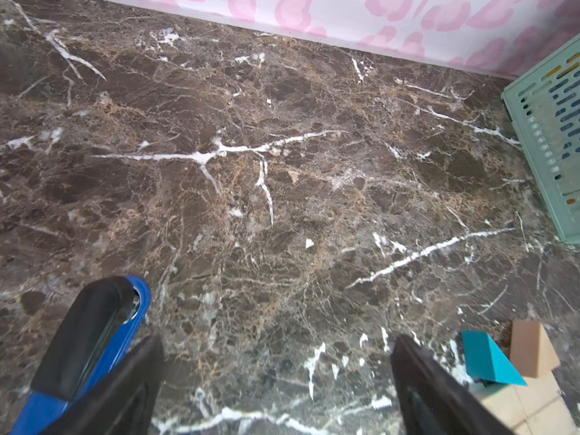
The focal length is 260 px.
Give the fingertip-relative position of the tan triangle at 535,359, gripper frame. A rough figure will do. Say it as you would aloud.
Twenty-seven centimetres right, then seventeen centimetres down, then eleven centimetres forward.
Robot, how far forward along the tool axis is the tan block at 538,395 from your fingertips? A rough figure will do. Say it as you would aloud.
Nine centimetres.
How far in front of the tool tip does the teal block at 488,364 sit along the gripper's axis, ignoring sideways offset? A rough figure will do. Say it as you would aloud.
Ten centimetres.
Along the hand's up/down axis, how far is the tan block at 538,395 from the gripper's pointing line? A rough figure will do. Say it as you would aloud.
Twenty centimetres down.
